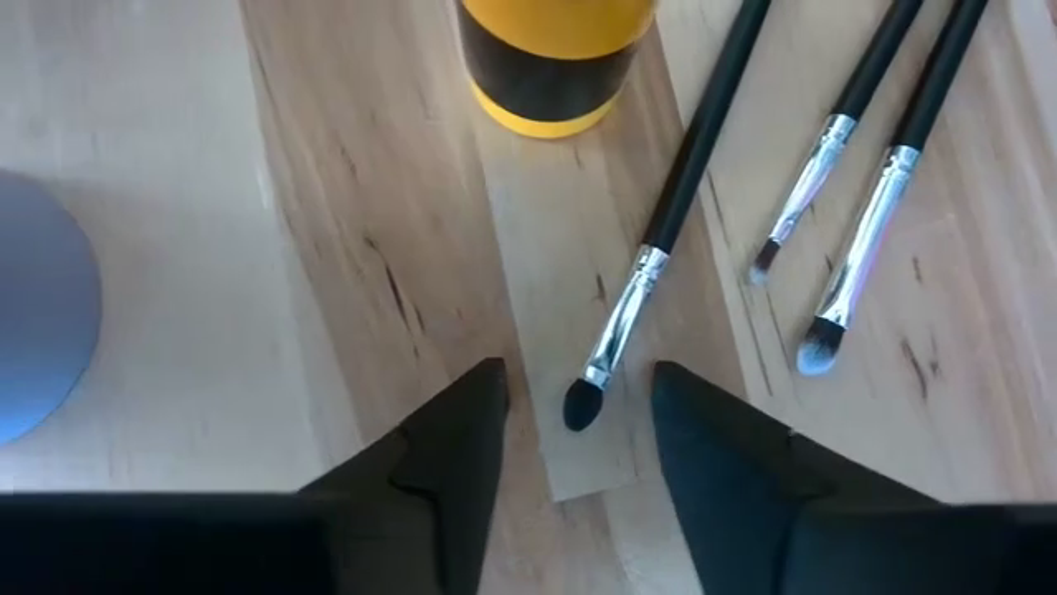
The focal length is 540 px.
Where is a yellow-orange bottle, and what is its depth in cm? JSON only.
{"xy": [549, 48], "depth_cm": 7.6}
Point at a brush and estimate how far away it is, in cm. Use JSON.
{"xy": [816, 354], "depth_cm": 10.7}
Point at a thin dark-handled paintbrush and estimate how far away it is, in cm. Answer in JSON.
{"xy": [585, 394], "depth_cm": 10.6}
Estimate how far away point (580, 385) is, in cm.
10.6
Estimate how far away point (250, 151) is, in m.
0.110
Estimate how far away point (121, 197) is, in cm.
10.9
